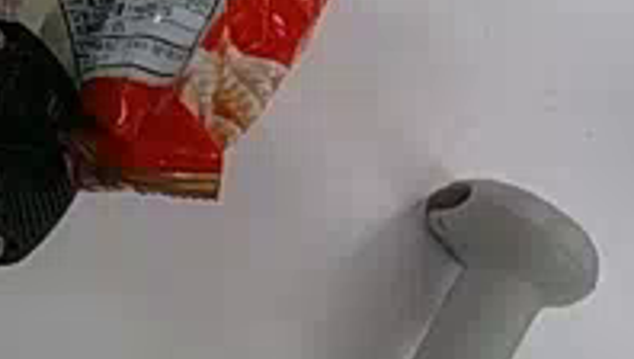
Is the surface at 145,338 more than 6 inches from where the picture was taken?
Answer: Yes.
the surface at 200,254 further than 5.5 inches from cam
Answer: Yes.
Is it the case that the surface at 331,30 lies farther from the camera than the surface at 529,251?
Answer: Yes.
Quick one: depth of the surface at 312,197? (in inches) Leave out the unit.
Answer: 12.9
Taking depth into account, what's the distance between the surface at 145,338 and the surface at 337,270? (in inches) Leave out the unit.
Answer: 3.6
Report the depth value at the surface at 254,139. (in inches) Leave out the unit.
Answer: 12.8
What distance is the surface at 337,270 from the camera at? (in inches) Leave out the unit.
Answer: 12.6
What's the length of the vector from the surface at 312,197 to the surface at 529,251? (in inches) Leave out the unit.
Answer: 4.0
